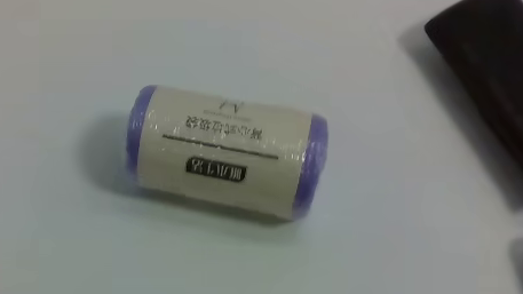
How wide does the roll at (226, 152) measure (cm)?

6.3

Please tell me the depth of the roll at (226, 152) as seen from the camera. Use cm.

40.0

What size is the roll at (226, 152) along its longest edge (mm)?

114

